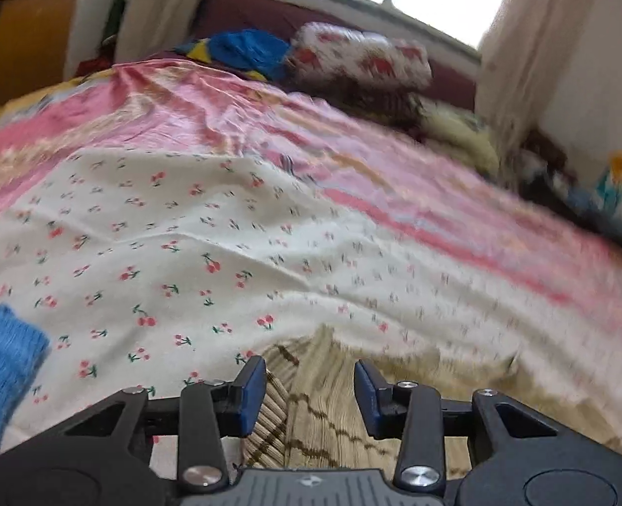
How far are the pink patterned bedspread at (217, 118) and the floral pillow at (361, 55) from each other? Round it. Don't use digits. Ninety-eight centimetres.
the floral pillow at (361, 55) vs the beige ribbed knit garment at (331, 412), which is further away The floral pillow.
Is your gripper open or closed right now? My gripper is open, with a clear gap between its jaws.
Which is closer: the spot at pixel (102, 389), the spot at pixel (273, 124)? The spot at pixel (102, 389).
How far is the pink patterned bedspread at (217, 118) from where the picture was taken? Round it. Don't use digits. Sixty-one centimetres.
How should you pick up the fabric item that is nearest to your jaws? Pinch a raised fold and lift gently.
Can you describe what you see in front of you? I see a bed with a cherry-print white cloth and a pink patterned cover, a beige ribbed cloth item close to my gripper, and a pile of bedding near a bright window.
